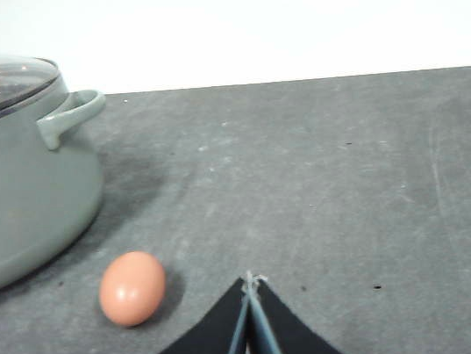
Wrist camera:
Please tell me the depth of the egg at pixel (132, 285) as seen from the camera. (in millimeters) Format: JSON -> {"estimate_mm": 263}
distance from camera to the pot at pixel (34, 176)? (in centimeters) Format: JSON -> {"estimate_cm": 29}
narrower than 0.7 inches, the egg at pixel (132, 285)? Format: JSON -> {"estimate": false}
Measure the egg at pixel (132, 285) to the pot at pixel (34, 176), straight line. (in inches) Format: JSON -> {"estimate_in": 5}
